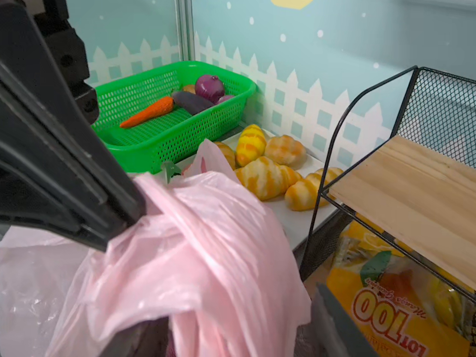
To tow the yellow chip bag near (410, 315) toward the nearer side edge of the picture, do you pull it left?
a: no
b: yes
a
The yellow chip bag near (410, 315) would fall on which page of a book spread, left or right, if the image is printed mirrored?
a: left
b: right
a
